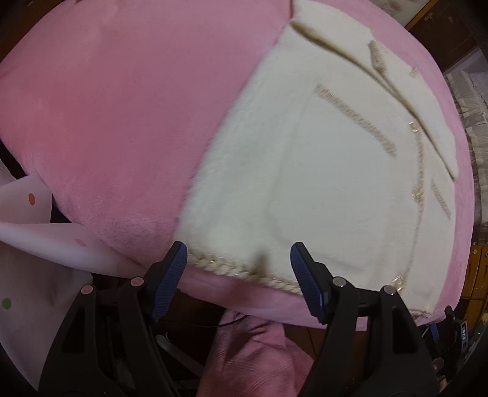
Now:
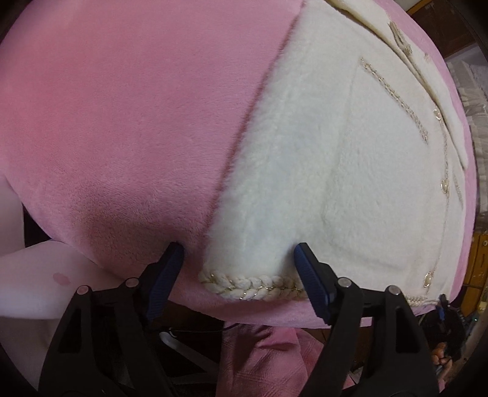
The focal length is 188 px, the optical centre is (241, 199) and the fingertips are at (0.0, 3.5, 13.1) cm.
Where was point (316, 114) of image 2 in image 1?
[260, 138]
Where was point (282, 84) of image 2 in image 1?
[232, 120]
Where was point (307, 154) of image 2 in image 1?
[252, 167]
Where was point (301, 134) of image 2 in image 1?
[245, 153]
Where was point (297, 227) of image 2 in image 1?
[244, 218]
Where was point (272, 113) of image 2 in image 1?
[222, 140]
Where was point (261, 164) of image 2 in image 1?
[211, 172]
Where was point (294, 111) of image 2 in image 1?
[239, 137]
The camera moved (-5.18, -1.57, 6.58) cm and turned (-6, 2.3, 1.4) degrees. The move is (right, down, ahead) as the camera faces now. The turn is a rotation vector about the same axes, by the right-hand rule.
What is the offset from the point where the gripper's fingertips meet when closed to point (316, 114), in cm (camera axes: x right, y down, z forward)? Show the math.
Same point in image 1: (260, 138)
Lens distortion: too large to triangulate
Depth ≈ 12.8 cm
Right of the camera ≈ 5.9 cm
Down from the camera ≈ -6.6 cm
Offset = (right, down, depth) - fingertips = (5.9, -6.6, 12.8) - (0.0, 3.5, 13.1) = (5.9, -10.1, -0.3) cm
Between the fingers? no
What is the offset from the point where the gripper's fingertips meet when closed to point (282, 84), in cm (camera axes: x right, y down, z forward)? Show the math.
Same point in image 1: (232, 120)
Lens distortion: too large to triangulate
Depth ≈ 12.2 cm
Right of the camera ≈ 3.1 cm
Down from the camera ≈ -8.7 cm
Offset = (right, down, depth) - fingertips = (3.1, -8.7, 12.2) - (0.0, 3.5, 13.1) = (3.1, -12.2, -0.9) cm
Between the fingers? no
